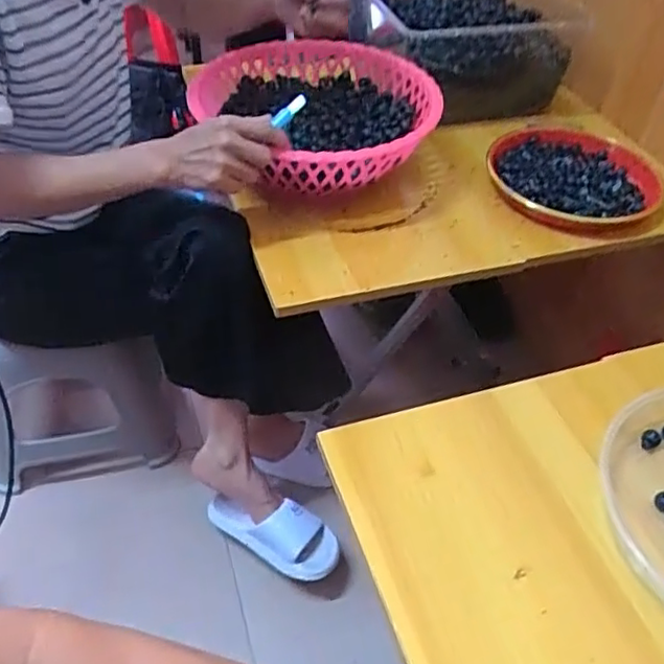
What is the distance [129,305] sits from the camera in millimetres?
839

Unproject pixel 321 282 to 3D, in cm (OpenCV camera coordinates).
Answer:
(-1.2, -5.5, 73.7)

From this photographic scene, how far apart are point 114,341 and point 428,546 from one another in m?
0.558

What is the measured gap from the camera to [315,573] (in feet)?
3.042

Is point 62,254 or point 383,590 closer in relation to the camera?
point 383,590

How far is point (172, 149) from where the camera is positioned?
0.702 metres

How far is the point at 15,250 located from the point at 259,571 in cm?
57.9

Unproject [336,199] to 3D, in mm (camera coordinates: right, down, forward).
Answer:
(5, -169, 834)

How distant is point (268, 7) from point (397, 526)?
71.4 centimetres

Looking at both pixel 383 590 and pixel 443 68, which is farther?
pixel 443 68

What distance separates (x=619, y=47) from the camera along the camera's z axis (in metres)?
0.973

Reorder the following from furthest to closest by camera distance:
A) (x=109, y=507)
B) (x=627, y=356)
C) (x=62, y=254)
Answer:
1. (x=109, y=507)
2. (x=62, y=254)
3. (x=627, y=356)

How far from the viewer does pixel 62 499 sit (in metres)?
1.083

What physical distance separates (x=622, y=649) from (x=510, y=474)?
143 mm

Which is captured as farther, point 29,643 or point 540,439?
point 540,439

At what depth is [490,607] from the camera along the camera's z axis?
1.581ft

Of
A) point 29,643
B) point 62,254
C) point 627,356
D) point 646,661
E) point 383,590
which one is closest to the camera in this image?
point 29,643

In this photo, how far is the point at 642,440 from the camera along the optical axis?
1.880 feet

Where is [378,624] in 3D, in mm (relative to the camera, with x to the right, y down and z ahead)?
(67, 426, 947)

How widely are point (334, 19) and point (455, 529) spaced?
601 mm

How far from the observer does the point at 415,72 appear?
870mm

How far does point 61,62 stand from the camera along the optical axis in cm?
70.5

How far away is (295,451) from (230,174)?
22.30 inches
